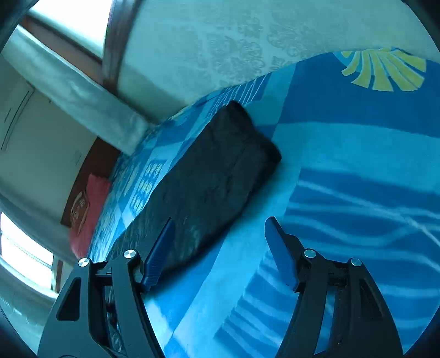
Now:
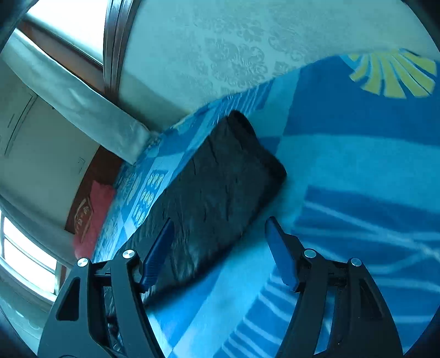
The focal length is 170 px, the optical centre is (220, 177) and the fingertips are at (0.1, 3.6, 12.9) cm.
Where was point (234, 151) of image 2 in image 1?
[233, 137]
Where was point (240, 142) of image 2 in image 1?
[238, 128]
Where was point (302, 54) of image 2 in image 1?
[298, 50]
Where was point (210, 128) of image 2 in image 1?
[209, 117]
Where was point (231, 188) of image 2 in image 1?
[230, 169]
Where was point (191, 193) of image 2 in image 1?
[191, 177]
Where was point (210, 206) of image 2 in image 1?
[210, 188]
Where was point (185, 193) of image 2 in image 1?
[185, 179]
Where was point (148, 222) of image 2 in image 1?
[148, 210]
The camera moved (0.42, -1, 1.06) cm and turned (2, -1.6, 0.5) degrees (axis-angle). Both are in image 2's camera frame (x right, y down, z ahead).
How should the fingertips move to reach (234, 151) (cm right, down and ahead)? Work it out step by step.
Match in image 1: (233, 137)
Lens distortion: small
With the camera's turn undone = (233, 137) rotated by (-2, 1.6, -0.5) degrees = (237, 143)
Disparity in y = 143 - 151 = -8 px, too small to triangulate
Depth: about 14.3 cm
Right of the camera = (x - centre x) * depth / focal length = (234 - 220) * 14.3 / 170 = 1.2 cm
Down from the camera = (y - centre y) * depth / focal length = (151 - 177) * 14.3 / 170 = -2.2 cm
From the fingertips = (right, down, depth) - fingertips = (1.2, -2.2, 14.3) - (0.1, 3.6, 12.9) = (1.1, -5.8, 1.4) cm
Would the fingertips close on that exact spot? no
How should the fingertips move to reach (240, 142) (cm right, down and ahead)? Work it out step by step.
Match in image 1: (238, 128)
Lens distortion: small
With the camera's turn undone = (238, 128) rotated by (-2, 1.6, -0.5) degrees = (242, 134)
Disparity in y = 134 - 142 = -8 px, too small to triangulate
Depth: about 13.8 cm
Right of the camera = (x - centre x) * depth / focal length = (240 - 220) * 13.8 / 170 = 1.6 cm
Down from the camera = (y - centre y) * depth / focal length = (142 - 177) * 13.8 / 170 = -2.8 cm
From the fingertips = (right, down, depth) - fingertips = (1.6, -2.8, 13.8) - (0.1, 3.6, 12.9) = (1.5, -6.4, 0.9) cm
Would the fingertips close on that exact spot? no
